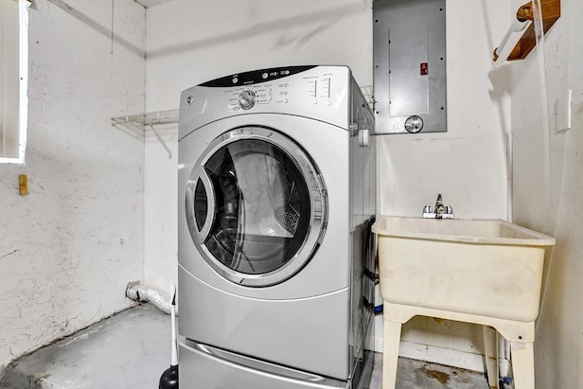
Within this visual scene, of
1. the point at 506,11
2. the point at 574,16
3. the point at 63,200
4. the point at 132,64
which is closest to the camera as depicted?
the point at 574,16

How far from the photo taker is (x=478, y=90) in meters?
1.52

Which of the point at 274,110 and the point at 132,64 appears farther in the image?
the point at 132,64

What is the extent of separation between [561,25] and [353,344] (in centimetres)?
133

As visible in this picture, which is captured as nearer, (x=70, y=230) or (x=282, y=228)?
(x=282, y=228)

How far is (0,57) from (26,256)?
1.08 meters

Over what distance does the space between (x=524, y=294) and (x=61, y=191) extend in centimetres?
237

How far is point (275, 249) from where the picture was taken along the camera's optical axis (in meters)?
1.11

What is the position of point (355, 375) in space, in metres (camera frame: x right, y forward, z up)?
(0.24, 1.08, -0.67)

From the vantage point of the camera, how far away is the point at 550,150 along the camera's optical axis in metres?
1.07

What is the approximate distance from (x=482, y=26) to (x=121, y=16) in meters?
2.40

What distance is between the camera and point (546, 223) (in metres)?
1.11

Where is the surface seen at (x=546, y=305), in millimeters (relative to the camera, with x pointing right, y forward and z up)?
(977, 1114, -424)

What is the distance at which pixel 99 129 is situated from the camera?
6.61ft

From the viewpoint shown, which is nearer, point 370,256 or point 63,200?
point 370,256

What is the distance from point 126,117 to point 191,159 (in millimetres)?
1228

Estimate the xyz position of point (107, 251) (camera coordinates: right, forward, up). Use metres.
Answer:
(-1.31, 2.07, -0.40)

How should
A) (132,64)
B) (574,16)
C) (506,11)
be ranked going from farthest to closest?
(132,64) > (506,11) > (574,16)

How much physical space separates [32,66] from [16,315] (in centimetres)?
139

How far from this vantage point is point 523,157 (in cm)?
132

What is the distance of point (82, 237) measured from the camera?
191 cm

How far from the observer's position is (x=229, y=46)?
6.88 ft

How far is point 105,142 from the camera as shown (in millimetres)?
2053
